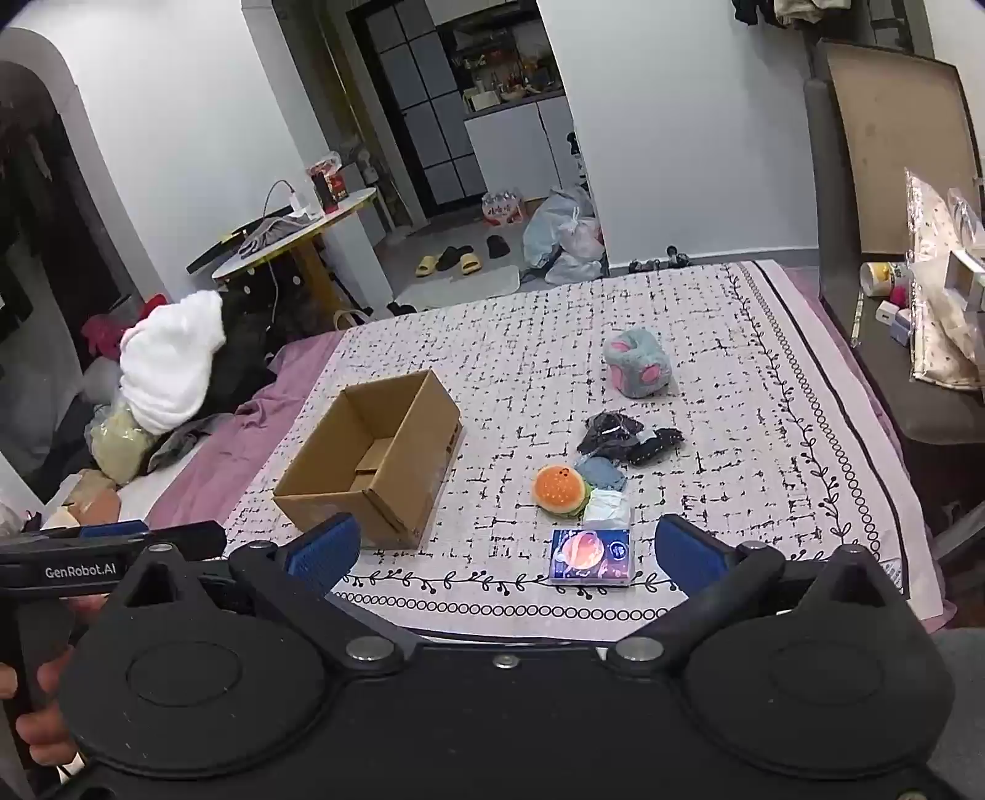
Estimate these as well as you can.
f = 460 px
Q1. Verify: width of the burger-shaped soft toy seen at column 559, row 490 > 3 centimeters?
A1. yep

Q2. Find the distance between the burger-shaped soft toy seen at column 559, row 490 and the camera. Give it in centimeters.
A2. Approximately 43.6 centimeters.

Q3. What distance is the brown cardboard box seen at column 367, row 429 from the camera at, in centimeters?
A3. 63.1 centimeters, roughly.

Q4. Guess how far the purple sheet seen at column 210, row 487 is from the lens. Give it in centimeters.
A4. Approximately 69.3 centimeters.

